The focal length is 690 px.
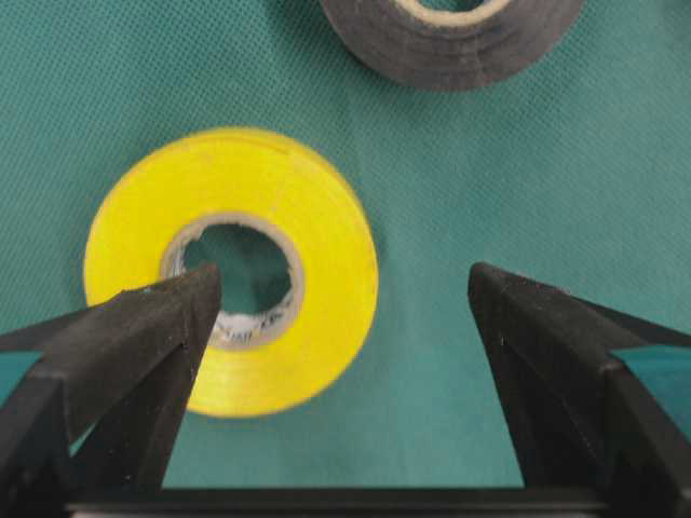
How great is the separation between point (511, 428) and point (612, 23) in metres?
0.11

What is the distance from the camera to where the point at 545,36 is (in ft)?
0.53

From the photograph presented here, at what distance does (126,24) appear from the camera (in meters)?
0.18

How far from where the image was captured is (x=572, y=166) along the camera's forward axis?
7.41 inches

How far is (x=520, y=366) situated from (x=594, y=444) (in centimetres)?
3.7

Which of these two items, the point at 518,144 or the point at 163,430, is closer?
the point at 163,430

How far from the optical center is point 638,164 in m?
0.19

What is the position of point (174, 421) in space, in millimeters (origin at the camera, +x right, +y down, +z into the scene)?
(-32, 34, 137)

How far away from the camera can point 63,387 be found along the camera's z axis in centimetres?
9.2

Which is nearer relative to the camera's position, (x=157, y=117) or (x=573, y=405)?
(x=573, y=405)

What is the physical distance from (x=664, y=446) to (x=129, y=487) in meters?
0.09

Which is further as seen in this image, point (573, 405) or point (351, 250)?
point (351, 250)

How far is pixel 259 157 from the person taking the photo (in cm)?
16.4

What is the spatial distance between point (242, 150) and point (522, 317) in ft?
0.25

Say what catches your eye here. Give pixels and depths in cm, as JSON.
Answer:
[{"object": "yellow tape roll", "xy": [282, 205], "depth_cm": 16.7}]

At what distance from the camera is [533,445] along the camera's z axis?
12.8 cm

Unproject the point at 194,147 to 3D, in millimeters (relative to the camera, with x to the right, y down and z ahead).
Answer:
(-34, -25, 164)

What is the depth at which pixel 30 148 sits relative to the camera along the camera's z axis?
0.18 meters
